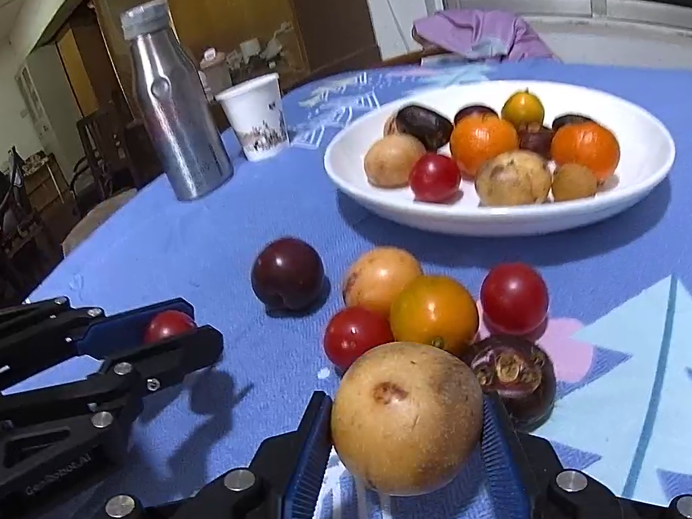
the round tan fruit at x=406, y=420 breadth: 4.0cm
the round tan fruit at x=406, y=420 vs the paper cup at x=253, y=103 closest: The round tan fruit
